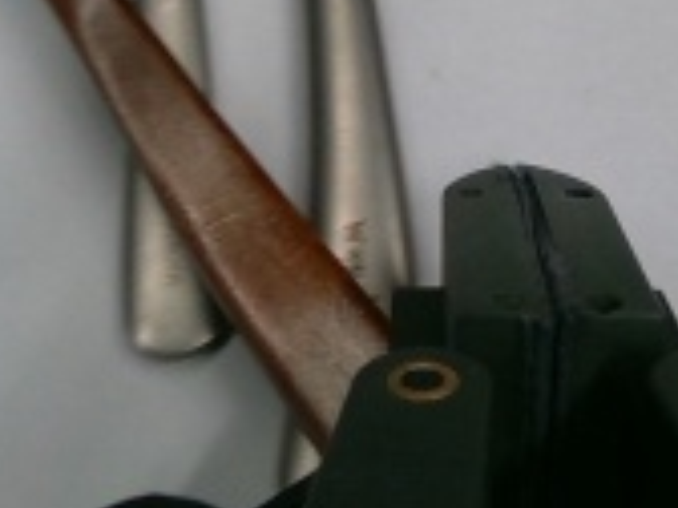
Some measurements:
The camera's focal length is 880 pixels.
1. Camera-to-point at (38,215) range, in cm?
12.6 centimeters
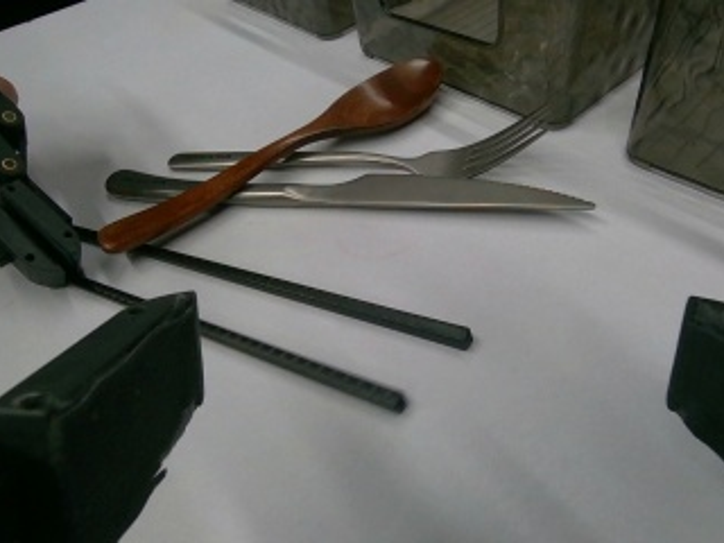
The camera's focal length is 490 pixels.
2. Camera-to-point at (342,295) range, in cm?
18.3 centimeters
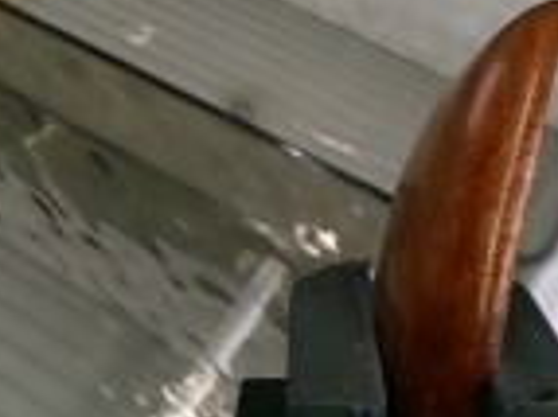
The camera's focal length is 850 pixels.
3. Camera-to-point at (33,130) range, in cm?
23.5 centimeters
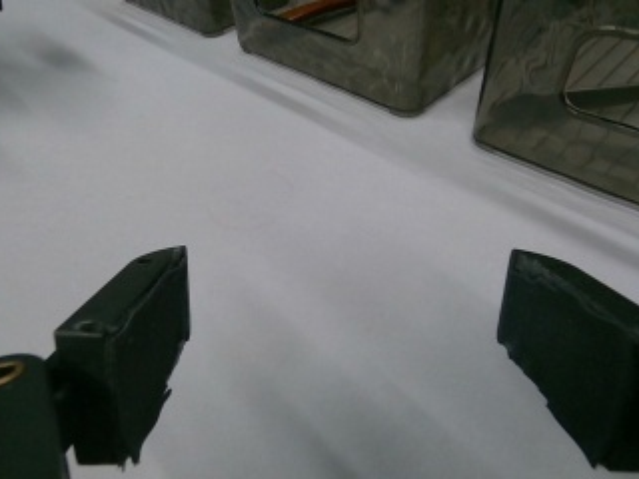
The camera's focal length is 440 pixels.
4. Camera-to-point at (150,290) range, in cm?
7.6 centimeters
